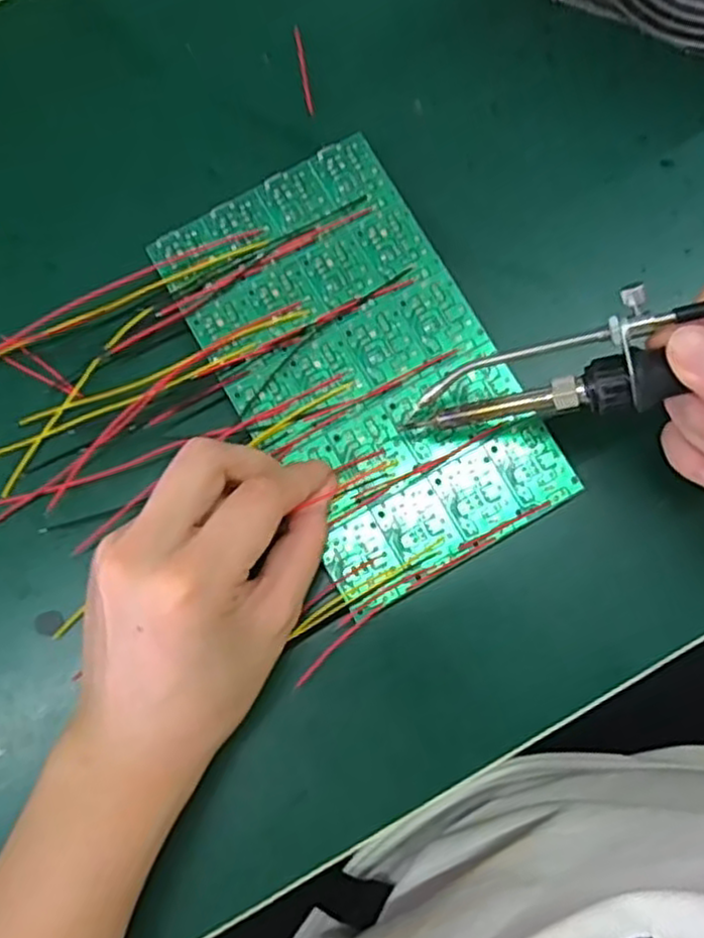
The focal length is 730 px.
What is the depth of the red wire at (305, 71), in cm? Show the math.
Edge pixels: (295, 25), (311, 116)
Real span ~ 4.2 cm
Apparent span = sqrt((311 - 295)**2 + (116 - 25)**2) = 92 px
Distance = focal length * real span / apparent span = 730 * 4.2 / 92 = 33.3 cm
